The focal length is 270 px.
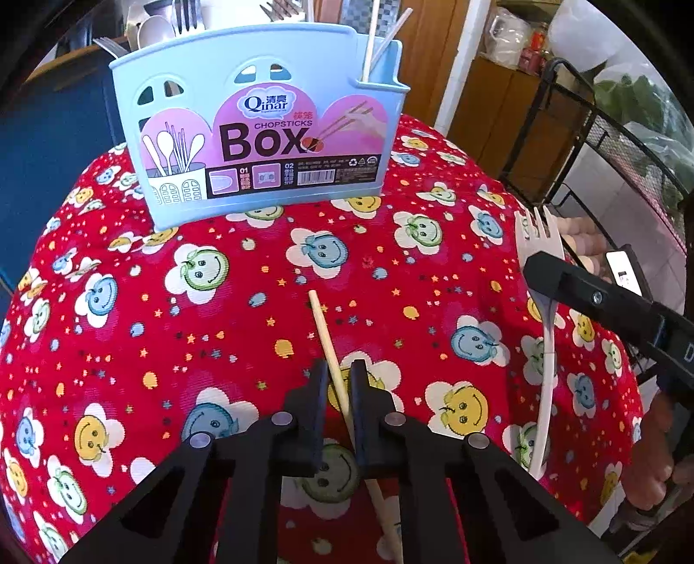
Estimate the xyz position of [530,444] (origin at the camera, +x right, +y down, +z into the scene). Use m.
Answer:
(0.106, 0.082, 0.105)

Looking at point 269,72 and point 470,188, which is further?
point 470,188

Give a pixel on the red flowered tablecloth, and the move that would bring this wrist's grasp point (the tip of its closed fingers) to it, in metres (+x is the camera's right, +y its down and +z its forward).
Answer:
(129, 303), offset (-0.123, -0.031, -0.010)

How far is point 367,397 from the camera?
0.307 feet

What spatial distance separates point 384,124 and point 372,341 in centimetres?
14.0

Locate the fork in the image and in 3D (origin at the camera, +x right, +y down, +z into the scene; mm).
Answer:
(540, 243), at (99, -27, 105)

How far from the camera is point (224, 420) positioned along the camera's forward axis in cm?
10.3

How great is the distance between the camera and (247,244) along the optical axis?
0.494 feet

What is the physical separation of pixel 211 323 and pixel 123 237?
0.453 feet

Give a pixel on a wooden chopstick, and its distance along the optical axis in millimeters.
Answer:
(322,323), 132 millimeters

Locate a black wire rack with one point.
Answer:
[606, 143]

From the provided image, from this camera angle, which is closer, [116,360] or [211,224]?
[116,360]

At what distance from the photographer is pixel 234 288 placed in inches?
5.45

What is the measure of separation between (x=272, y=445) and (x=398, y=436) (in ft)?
0.123

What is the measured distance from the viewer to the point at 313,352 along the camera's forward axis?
127 millimetres

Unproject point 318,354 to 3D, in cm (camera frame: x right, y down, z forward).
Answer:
(-1.1, 2.7, 12.7)

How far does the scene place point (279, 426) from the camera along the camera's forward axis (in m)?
0.073

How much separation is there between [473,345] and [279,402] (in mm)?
109

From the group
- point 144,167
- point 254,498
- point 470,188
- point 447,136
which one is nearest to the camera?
point 254,498

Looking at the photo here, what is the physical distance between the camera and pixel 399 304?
152mm

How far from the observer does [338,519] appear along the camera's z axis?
83 millimetres
